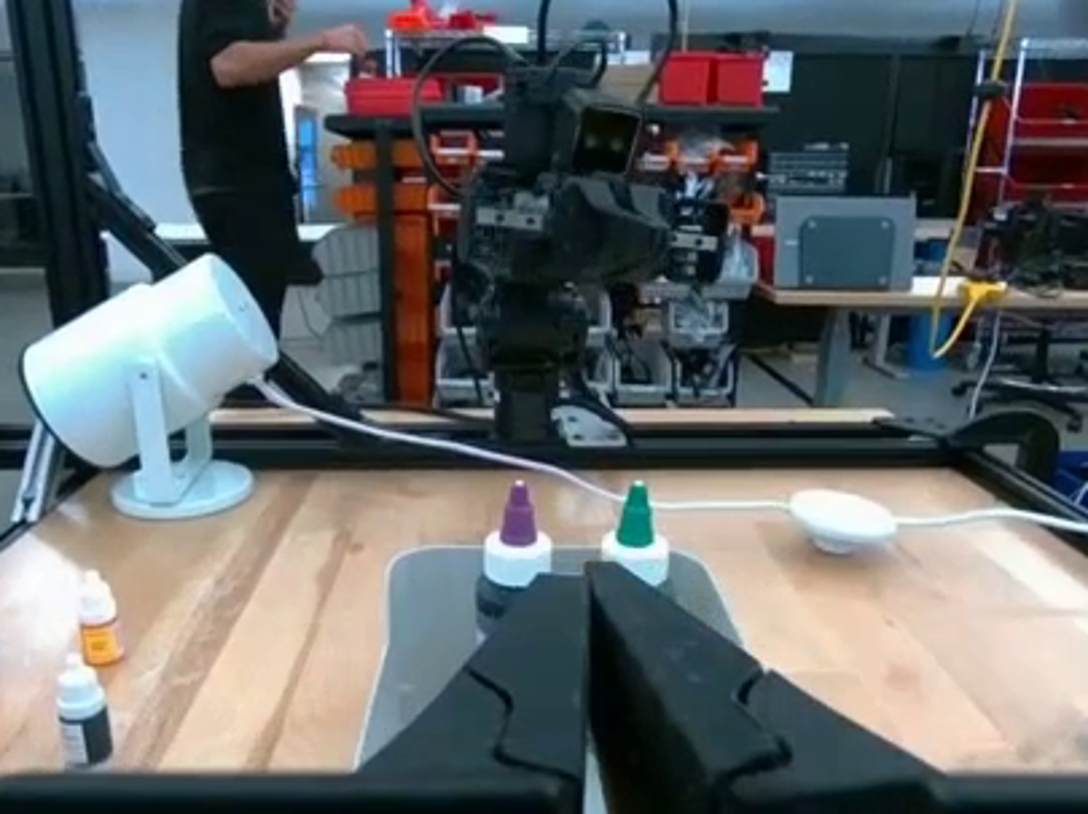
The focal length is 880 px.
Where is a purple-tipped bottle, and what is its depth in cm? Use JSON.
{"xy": [514, 546], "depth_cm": 34.9}
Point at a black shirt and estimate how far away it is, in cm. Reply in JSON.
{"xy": [229, 116], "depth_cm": 212.2}
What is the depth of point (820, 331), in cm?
254.7
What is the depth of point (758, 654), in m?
0.457
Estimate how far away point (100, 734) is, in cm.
37.4
